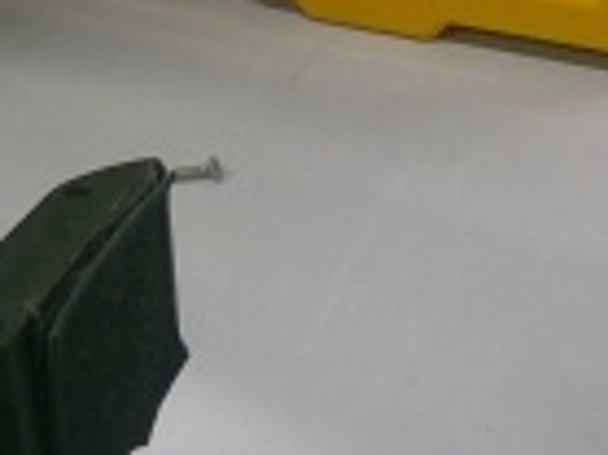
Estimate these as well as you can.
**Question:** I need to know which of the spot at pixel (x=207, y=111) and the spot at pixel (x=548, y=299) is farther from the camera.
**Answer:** the spot at pixel (x=207, y=111)

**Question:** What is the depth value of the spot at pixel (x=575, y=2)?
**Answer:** 265 millimetres

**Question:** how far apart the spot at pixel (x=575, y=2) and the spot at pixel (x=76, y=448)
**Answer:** 225 millimetres

